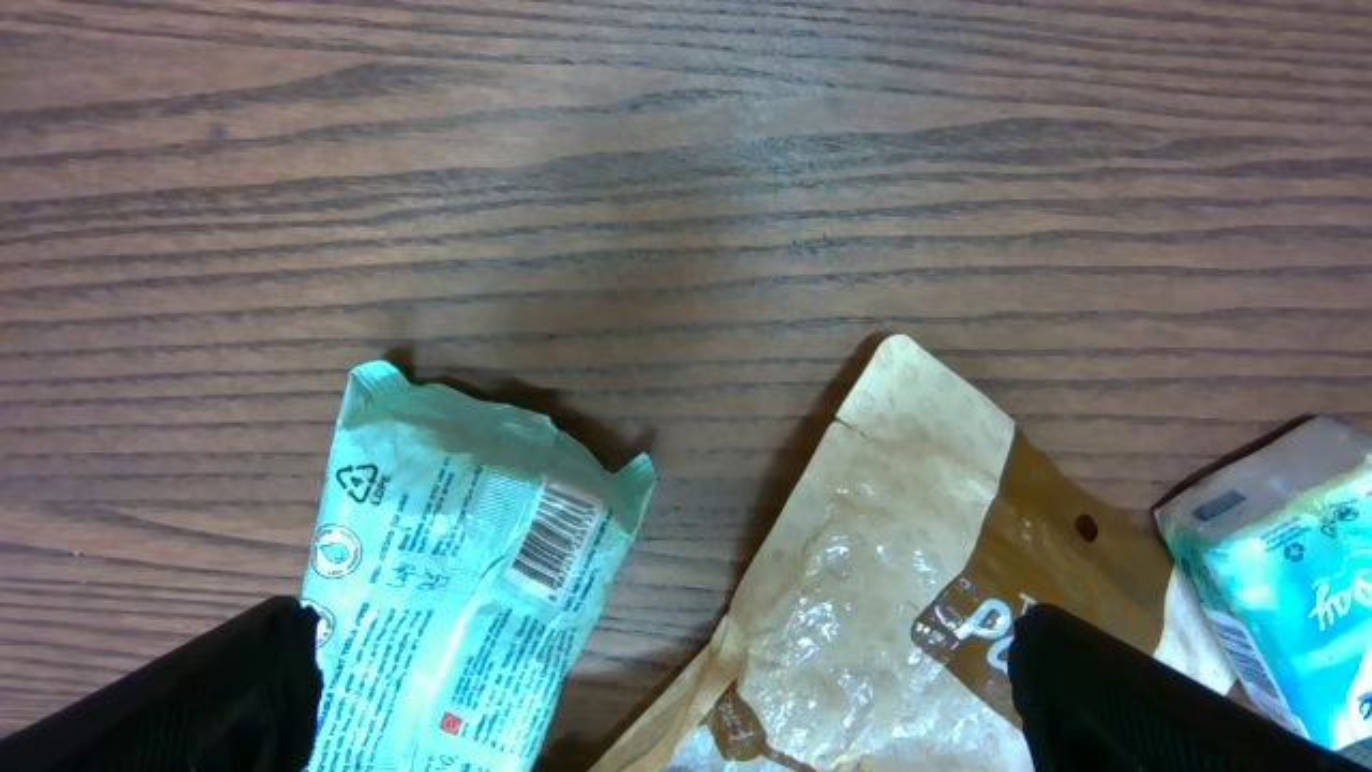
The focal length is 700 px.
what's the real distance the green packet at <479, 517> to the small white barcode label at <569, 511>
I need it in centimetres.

About 2.1 cm apart.

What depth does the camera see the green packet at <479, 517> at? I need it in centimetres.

Roughly 16.6 cm from the viewpoint.

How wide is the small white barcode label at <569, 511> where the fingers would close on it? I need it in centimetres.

My estimate is 1.3 cm.

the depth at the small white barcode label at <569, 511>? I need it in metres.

Roughly 0.168 m.

